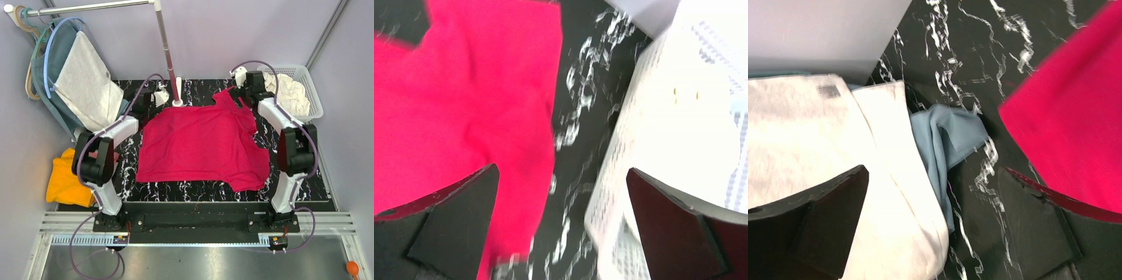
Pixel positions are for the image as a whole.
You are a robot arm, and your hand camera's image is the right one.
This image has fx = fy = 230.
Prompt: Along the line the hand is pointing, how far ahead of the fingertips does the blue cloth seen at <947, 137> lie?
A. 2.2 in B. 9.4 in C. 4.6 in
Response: C

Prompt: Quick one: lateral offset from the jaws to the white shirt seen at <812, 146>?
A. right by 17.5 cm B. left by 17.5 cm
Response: B

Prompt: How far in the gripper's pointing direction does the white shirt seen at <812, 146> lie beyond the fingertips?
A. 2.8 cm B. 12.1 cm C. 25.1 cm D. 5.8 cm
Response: B

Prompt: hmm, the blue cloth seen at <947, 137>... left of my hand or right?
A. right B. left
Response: A

